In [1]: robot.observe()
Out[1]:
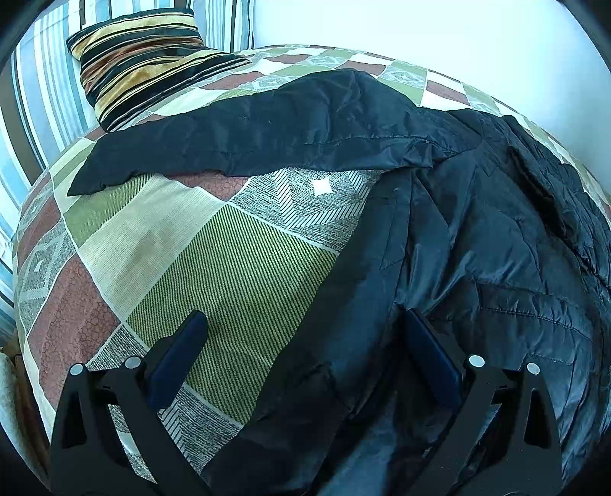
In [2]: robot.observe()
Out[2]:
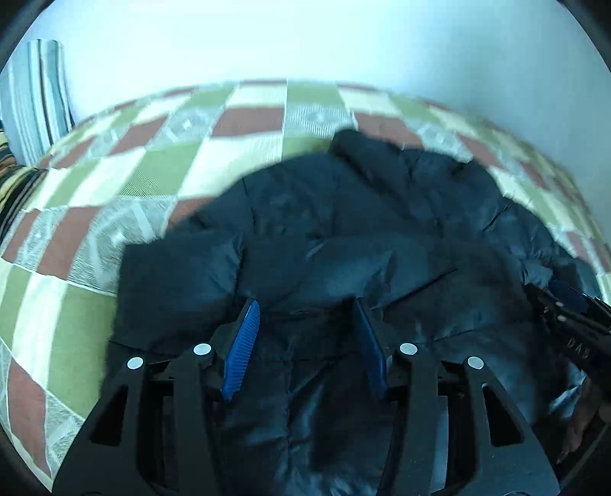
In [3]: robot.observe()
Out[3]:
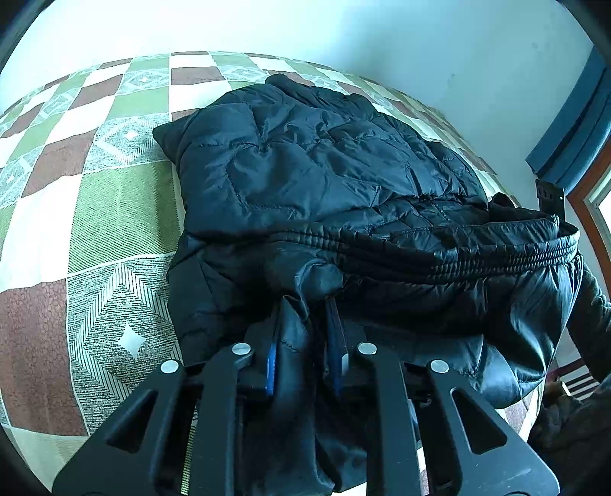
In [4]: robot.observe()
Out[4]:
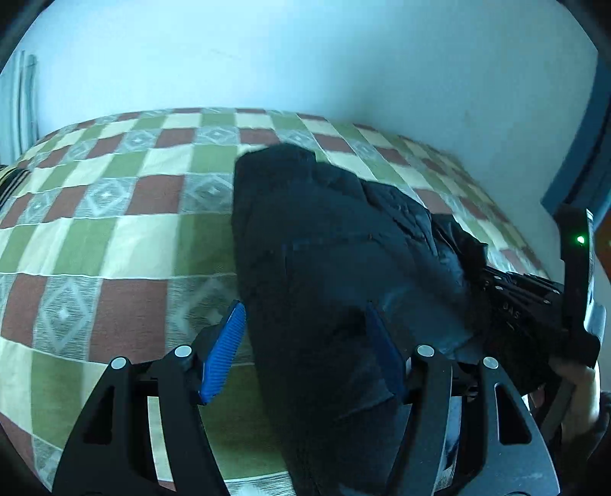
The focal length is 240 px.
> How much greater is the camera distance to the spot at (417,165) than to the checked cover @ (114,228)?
It's 38.4 cm deeper.
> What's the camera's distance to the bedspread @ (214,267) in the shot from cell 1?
It's roughly 13.0 cm from the lens.
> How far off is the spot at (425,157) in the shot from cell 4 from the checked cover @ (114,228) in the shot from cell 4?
Approximately 90.3 cm.
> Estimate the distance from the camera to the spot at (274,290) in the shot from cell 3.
Around 11.4 cm.
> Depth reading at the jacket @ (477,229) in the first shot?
I'd estimate 11.7 cm.
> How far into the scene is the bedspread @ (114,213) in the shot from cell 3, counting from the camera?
14.1 cm.
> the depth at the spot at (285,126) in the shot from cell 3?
I'd estimate 21.7 cm.
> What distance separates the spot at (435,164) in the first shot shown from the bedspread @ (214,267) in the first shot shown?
I get 17.6 cm.
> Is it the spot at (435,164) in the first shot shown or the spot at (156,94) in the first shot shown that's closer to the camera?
The spot at (435,164) in the first shot shown.
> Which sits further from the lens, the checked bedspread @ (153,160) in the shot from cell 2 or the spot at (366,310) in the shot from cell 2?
The checked bedspread @ (153,160) in the shot from cell 2 is farther.
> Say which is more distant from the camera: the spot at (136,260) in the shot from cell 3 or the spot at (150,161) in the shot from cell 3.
The spot at (150,161) in the shot from cell 3 is more distant.
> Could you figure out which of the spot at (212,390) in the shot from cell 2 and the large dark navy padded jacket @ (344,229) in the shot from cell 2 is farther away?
It would be the large dark navy padded jacket @ (344,229) in the shot from cell 2.
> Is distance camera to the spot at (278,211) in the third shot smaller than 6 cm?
No
